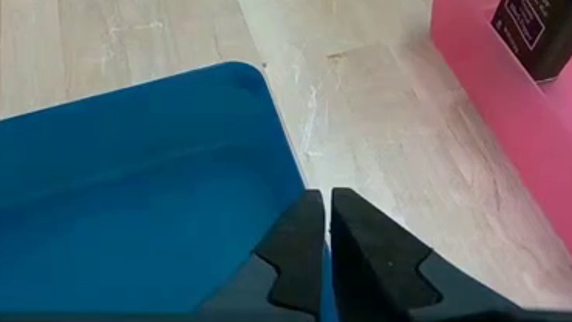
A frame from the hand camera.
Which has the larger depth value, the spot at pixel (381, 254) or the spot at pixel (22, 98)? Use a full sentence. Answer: Of the spot at pixel (381, 254) and the spot at pixel (22, 98), the one with the larger depth is the spot at pixel (22, 98).
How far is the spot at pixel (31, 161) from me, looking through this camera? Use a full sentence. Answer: The spot at pixel (31, 161) has a depth from the camera of 290mm.
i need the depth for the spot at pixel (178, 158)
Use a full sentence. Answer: The distance between the lens and the spot at pixel (178, 158) is 324mm.
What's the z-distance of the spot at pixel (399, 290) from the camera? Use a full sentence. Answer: The spot at pixel (399, 290) has a depth from the camera of 66mm.
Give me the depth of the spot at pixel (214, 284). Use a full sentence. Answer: In camera coordinates, the spot at pixel (214, 284) has a depth of 287mm.
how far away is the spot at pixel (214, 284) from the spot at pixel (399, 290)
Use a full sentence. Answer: The spot at pixel (214, 284) lies at a distance from the spot at pixel (399, 290) of about 234mm.
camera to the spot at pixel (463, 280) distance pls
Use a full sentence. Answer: The picture puts the spot at pixel (463, 280) at a depth of 68mm.
